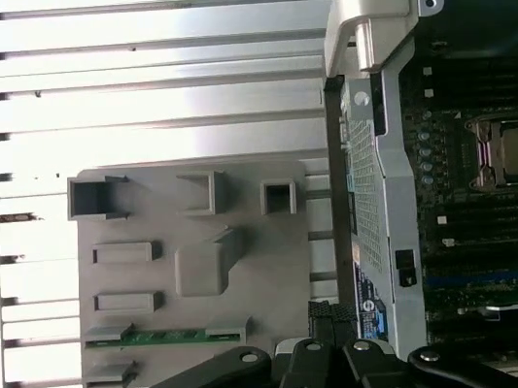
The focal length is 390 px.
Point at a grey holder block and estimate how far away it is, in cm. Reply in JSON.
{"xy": [203, 264], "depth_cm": 22.7}
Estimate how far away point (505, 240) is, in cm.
35.4
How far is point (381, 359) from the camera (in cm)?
11.1
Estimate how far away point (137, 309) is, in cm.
34.8
